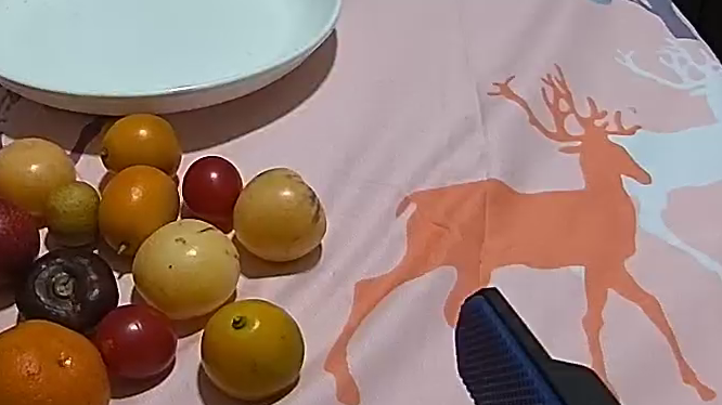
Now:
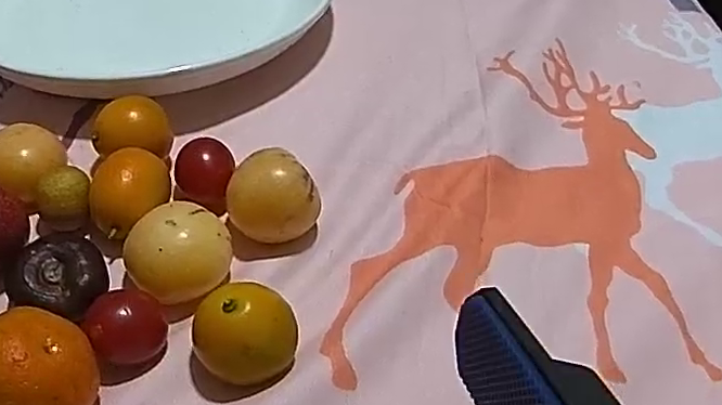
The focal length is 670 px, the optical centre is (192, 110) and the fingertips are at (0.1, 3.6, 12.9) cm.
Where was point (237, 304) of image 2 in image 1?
[247, 321]
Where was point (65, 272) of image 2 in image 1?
[76, 286]
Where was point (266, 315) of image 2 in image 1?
[273, 332]
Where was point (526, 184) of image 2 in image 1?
[524, 207]
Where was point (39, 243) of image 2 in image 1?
[49, 257]
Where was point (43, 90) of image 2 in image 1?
[52, 105]
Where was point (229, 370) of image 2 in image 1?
[236, 386]
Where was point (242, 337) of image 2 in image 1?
[250, 353]
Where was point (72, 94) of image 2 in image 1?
[79, 110]
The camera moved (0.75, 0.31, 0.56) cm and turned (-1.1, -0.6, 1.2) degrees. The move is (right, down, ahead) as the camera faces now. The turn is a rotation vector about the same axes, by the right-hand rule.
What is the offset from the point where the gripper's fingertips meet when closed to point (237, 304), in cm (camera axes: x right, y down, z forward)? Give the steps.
In image 1: (247, 321)
Lens distortion: small
With the camera's turn undone = (247, 321) rotated by (1.1, 0.6, -1.2) degrees = (258, 306)
Shift in x = 258 - 237 = 21 px
Pixels from centre = 258 - 192 = 66 px
Depth = (focal length * move right - pixels from centre * move ahead) / shift = (670 * 0.75 - 66 * 0.56) / 21 = (502.5 - 36.96) / 21 = 465.54 / 21 = 22.2 cm
Right of the camera: about 1.6 cm
Down from the camera: about 6.6 cm
Offset = (right, down, depth) - fingertips = (1.6, 6.6, 22.2) - (0.1, 3.6, 12.9) = (1.5, 3.0, 9.3) cm
Between the fingers? no
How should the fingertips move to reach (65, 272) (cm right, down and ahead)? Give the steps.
In image 1: (76, 286)
Lens distortion: small
With the camera's turn undone = (76, 286) rotated by (1.1, 0.6, -1.2) degrees = (87, 274)
Shift in x = 87 - 65 = 22 px
Pixels from centre = 87 - 192 = -105 px
Depth = (focal length * move right - pixels from centre * move ahead) / shift = (670 * 0.75 - (-105) * 0.56) / 22 = (502.5 - (-58.8)) / 22 = 561.3 / 22 = 25.5 cm
Right of the camera: about -5.0 cm
Down from the camera: about 6.4 cm
Offset = (right, down, depth) - fingertips = (-5.0, 6.4, 25.5) - (0.1, 3.6, 12.9) = (-5.1, 2.8, 12.6) cm
Between the fingers? no
